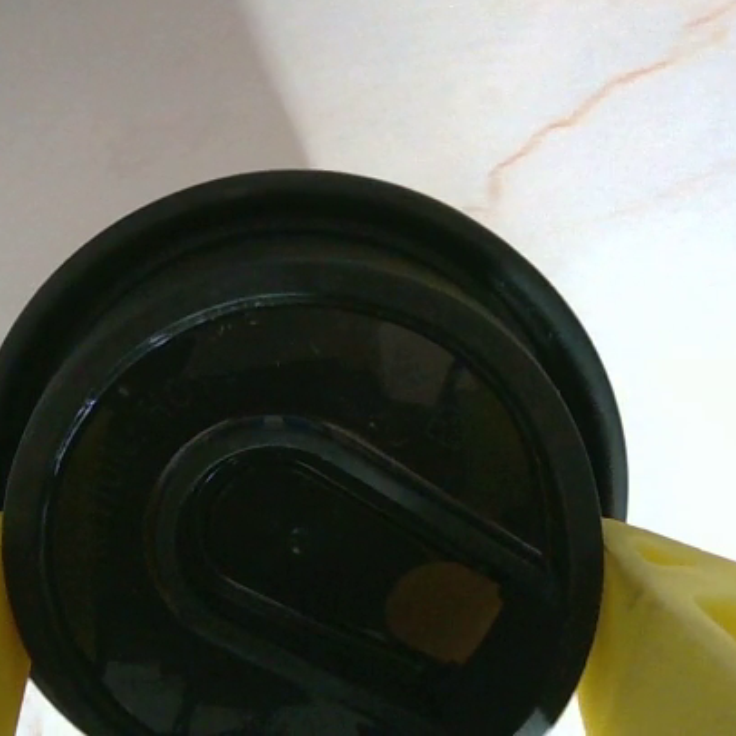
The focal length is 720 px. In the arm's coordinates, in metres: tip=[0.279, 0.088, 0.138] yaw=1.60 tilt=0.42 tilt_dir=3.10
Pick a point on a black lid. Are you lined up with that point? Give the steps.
Black lid: at (296, 501)
Where the gripper would land: (302, 555)
Error right in the picture ≈ -0.002 m
Error up in the picture ≈ 0.010 m
Picture right, in the arm's axes = (cos(yaw), sin(yaw)) = (cos(1.60), sin(1.60)) = (-0.029, 1.000)
Picture up, in the arm's axes = (-sin(yaw), cos(yaw)) = (-1.000, -0.029)
Move = error right × picture right + error up × picture up = -0.002 × (-0.029, 1.000) + 0.010 × (-1.000, -0.029) = (-0.010, -0.002) m
New position = tip + move = (0.279, 0.088) + (-0.010, -0.002) = (0.269, 0.086) m
Length of the move = √((-0.010)² + (-0.002)²) = 0.010 m
Lined up (within 0.02 m)? 0.010 < 0.02, so yes
